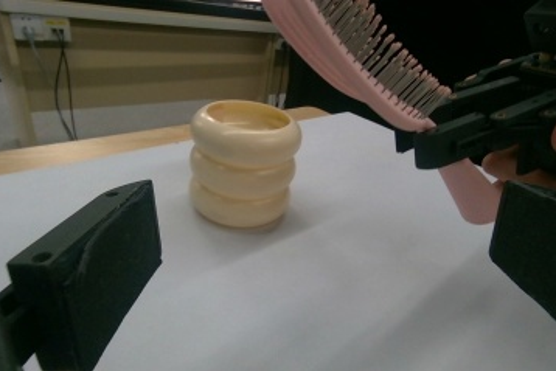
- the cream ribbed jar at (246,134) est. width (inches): 3.7
